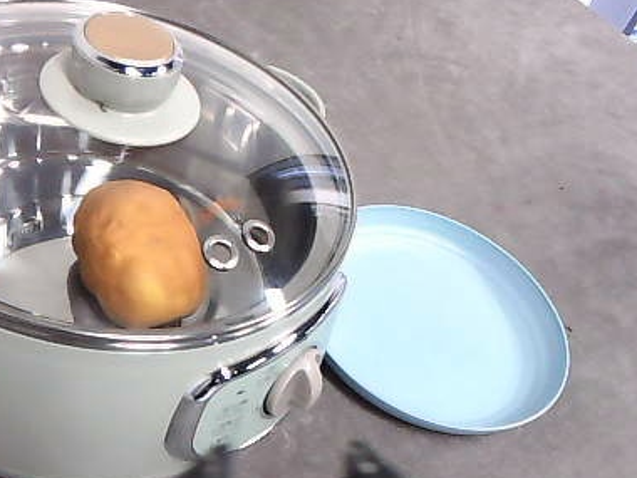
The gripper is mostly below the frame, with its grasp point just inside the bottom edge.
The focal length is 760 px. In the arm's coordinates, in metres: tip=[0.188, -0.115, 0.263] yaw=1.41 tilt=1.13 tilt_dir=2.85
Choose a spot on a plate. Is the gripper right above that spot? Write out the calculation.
Plate: at (453, 322)
Going straight down, the gripper lands: below the picture
Error right in the picture ≈ 0.188 m
Error up in the picture ≈ 0.296 m
Picture right, in the arm's axes = (cos(yaw), sin(yaw)) = (cos(1.41), sin(1.41)) = (0.160, 0.987)
Picture up, in the arm's axes = (-sin(yaw), cos(yaw)) = (-0.987, 0.160)
Move = error right × picture right + error up × picture up = 0.188 × (0.160, 0.987) + 0.296 × (-0.987, 0.160) = (-0.262, 0.233) m
Goal = tip + move = (0.188, -0.115) + (-0.262, 0.233) = (-0.074, 0.118) m
Length of the move = √((-0.262)² + 0.233²) = 0.351 m
Lined up (within 0.02 m)? 0.351 ≥ 0.02, so no
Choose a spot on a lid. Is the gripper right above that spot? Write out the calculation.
Lid: at (103, 129)
Going straight down, the gripper lands: below the picture
Error right in the picture ≈ -0.058 m
Error up in the picture ≈ 0.208 m
Picture right, in the arm's axes = (cos(yaw), sin(yaw)) = (cos(1.41), sin(1.41)) = (0.160, 0.987)
Picture up, in the arm's axes = (-sin(yaw), cos(yaw)) = (-0.987, 0.160)
Move = error right × picture right + error up × picture up = -0.058 × (0.160, 0.987) + 0.208 × (-0.987, 0.160) = (-0.215, -0.024) m
Goal = tip + move = (0.188, -0.115) + (-0.215, -0.024) = (-0.027, -0.139) m
Length of the move = √((-0.215)² + (-0.024)²) = 0.216 m
Lined up (within 0.02 m)? 0.216 ≥ 0.02, so no
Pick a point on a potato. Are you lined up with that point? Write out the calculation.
Potato: at (139, 255)
Going straight down, the gripper lands: below the picture
Error right in the picture ≈ -0.035 m
Error up in the picture ≈ 0.202 m
Picture right, in the arm's axes = (cos(yaw), sin(yaw)) = (cos(1.41), sin(1.41)) = (0.160, 0.987)
Picture up, in the arm's axes = (-sin(yaw), cos(yaw)) = (-0.987, 0.160)
Move = error right × picture right + error up × picture up = -0.035 × (0.160, 0.987) + 0.202 × (-0.987, 0.160) = (-0.205, -0.002) m
Goal = tip + move = (0.188, -0.115) + (-0.205, -0.002) = (-0.017, -0.117) m
Length of the move = √((-0.205)² + (-0.002)²) = 0.205 m
Lined up (within 0.02 m)? 0.205 ≥ 0.02, so no
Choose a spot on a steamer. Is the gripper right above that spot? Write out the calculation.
Steamer: at (59, 396)
Going straight down, the gripper lands: below the picture
Error right in the picture ≈ -0.055 m
Error up in the picture ≈ 0.116 m
Picture right, in the arm's axes = (cos(yaw), sin(yaw)) = (cos(1.41), sin(1.41)) = (0.160, 0.987)
Picture up, in the arm's axes = (-sin(yaw), cos(yaw)) = (-0.987, 0.160)
Move = error right × picture right + error up × picture up = -0.055 × (0.160, 0.987) + 0.116 × (-0.987, 0.160) = (-0.123, -0.036) m
Goal = tip + move = (0.188, -0.115) + (-0.123, -0.036) = (0.065, -0.151) m
Length of the move = √((-0.123)² + (-0.036)²) = 0.128 m
Lined up (within 0.02 m)? 0.128 ≥ 0.02, so no
